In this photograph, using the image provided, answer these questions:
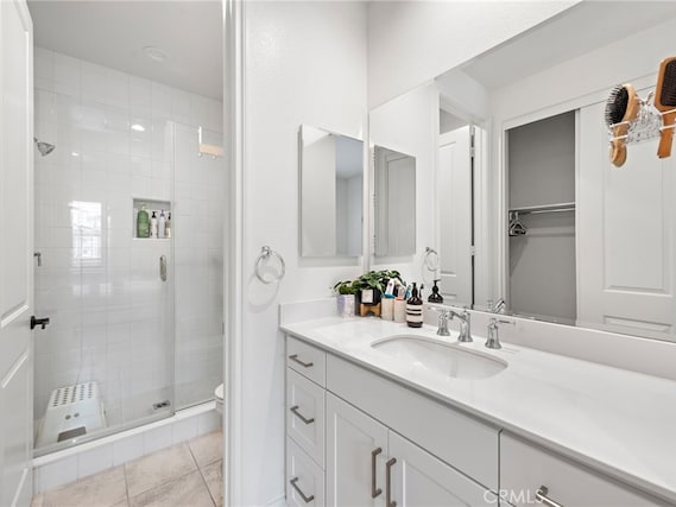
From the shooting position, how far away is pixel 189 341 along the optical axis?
2395 millimetres

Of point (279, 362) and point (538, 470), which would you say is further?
point (279, 362)

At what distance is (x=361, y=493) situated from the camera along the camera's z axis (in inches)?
37.1

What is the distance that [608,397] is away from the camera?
2.26 ft

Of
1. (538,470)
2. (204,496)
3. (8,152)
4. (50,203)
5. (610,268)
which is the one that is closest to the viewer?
(538,470)

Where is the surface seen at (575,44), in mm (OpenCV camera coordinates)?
(756, -665, 982)

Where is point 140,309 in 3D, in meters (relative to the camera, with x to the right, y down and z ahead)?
(-1.48, 0.42, 2.37)

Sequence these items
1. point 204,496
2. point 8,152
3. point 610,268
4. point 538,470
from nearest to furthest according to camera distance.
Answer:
point 538,470 → point 610,268 → point 8,152 → point 204,496

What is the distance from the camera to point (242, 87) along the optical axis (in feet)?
4.21

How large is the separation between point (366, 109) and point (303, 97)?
1.39ft

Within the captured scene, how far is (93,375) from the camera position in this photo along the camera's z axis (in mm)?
2210

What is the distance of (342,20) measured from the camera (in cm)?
162

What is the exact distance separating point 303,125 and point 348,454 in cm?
134

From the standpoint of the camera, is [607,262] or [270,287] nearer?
[607,262]

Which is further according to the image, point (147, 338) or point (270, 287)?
point (147, 338)

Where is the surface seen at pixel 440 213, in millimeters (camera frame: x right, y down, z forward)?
(468, -185, 1420)

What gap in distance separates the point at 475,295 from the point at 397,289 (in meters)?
0.36

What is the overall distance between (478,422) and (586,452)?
0.64ft

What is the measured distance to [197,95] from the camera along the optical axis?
259 cm

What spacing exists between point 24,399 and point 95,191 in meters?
1.43

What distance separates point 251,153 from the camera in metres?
1.32

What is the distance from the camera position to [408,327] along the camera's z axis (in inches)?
53.1

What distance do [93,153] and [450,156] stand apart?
238cm
